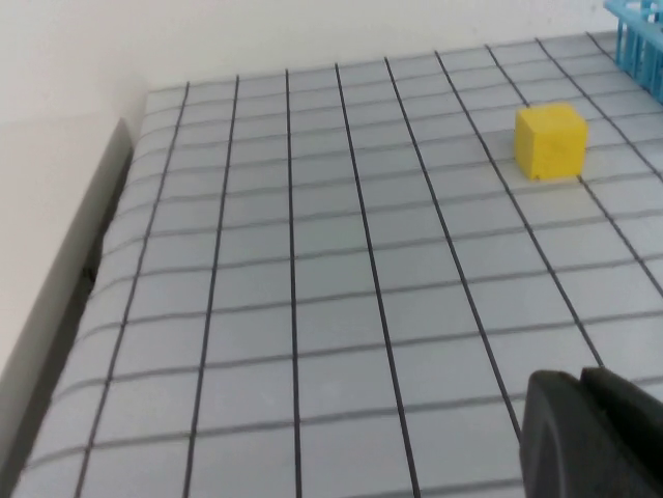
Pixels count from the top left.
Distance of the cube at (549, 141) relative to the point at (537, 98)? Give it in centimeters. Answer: Around 13.9 centimeters
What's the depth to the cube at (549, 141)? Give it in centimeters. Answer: Around 43.1 centimeters
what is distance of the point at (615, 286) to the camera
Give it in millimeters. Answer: Around 359 millimeters
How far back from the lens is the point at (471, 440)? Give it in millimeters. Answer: Around 291 millimeters
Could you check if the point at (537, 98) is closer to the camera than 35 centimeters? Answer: No
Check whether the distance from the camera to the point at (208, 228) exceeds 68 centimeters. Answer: No
